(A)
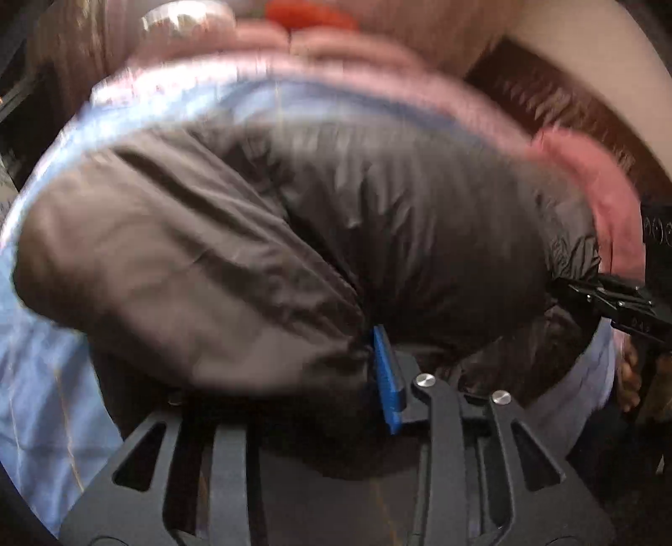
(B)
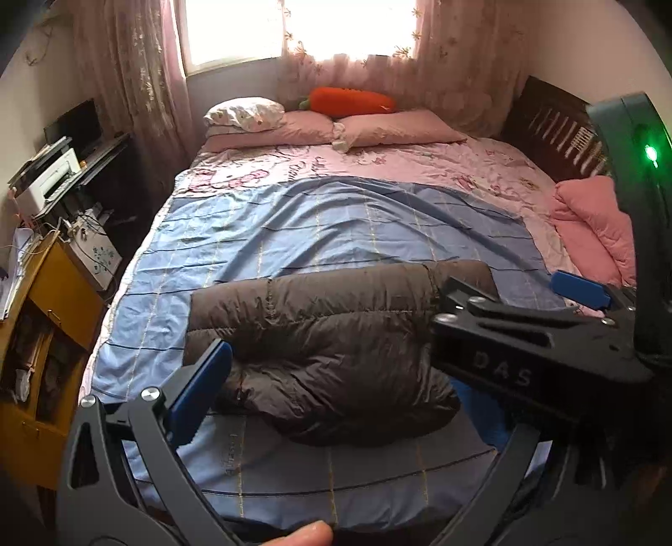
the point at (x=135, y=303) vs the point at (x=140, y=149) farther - the point at (x=140, y=149)
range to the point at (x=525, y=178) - 0.991 m
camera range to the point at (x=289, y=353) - 0.378 m
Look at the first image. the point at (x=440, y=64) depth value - 1.133 m
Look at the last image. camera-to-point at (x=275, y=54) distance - 1.113 m
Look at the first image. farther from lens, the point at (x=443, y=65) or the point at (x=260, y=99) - the point at (x=443, y=65)
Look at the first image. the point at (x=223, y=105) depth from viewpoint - 0.424 m
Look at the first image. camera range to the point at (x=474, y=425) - 0.061 m
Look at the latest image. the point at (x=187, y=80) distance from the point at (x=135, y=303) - 1.486 m
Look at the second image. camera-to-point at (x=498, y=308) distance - 0.084 m
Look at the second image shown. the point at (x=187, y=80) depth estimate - 1.131 m
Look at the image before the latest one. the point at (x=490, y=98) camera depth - 1.180 m
